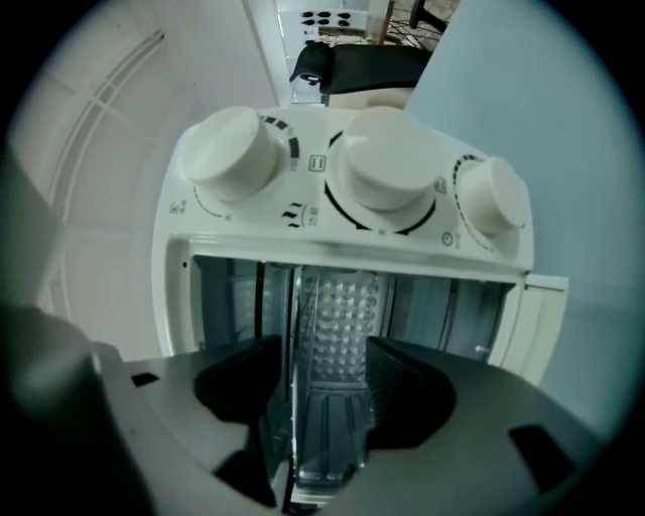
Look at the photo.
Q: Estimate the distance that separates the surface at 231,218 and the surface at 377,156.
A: Somewhere around 61mm.
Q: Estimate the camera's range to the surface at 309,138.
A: I'd say 68mm.
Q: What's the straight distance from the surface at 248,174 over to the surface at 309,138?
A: About 45mm apart.
